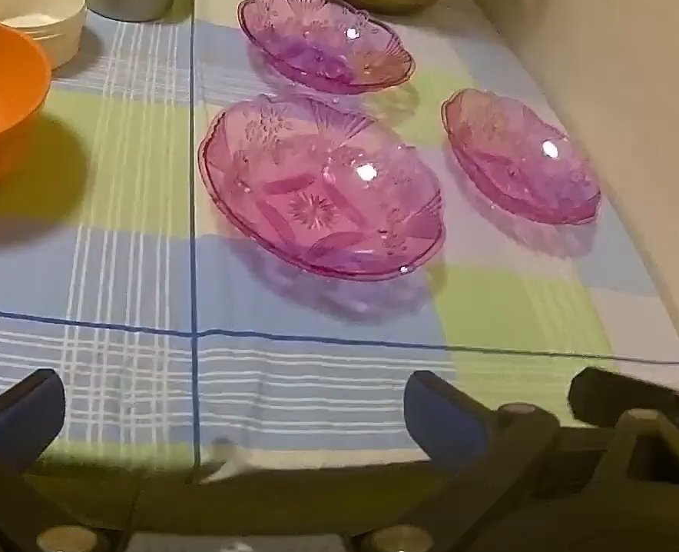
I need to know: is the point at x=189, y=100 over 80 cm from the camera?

No.

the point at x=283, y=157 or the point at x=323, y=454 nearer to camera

The point at x=323, y=454 sits closer.

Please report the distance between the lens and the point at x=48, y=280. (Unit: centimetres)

The depth is 32 cm.

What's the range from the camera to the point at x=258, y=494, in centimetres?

Close to 31 cm.

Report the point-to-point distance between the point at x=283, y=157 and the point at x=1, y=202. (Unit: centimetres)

That's roughly 22 cm.

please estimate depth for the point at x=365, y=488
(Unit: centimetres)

That's 33 cm.

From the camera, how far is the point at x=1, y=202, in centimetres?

The point at x=1, y=202 sits about 34 cm away.

